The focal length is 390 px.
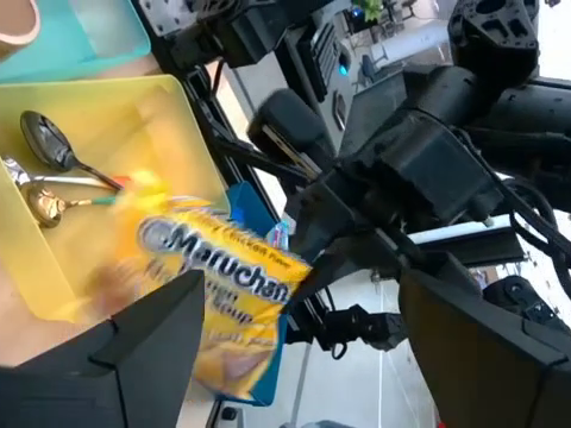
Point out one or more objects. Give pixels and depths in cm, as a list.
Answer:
- packet (226, 291): 22.5 cm

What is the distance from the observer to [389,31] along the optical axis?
4137 millimetres

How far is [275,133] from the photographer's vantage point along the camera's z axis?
24.7 cm

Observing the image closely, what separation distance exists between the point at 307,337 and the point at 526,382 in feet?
2.52

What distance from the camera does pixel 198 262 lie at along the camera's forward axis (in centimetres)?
22.0

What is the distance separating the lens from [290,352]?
8.140ft

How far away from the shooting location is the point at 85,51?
41.6cm

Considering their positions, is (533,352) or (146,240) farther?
(146,240)

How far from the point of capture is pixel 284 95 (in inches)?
9.14

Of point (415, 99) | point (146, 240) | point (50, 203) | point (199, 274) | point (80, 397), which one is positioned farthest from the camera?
point (50, 203)

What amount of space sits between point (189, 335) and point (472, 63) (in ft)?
0.89

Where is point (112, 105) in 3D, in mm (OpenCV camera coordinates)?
(-194, -122, 423)

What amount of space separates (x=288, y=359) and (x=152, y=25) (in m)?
2.26

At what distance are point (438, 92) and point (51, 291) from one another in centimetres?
31.0

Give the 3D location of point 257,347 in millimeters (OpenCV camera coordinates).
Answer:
(-18, 84, 241)

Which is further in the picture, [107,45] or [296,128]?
[107,45]

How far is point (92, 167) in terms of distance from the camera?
1.273 feet

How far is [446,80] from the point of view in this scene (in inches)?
10.42
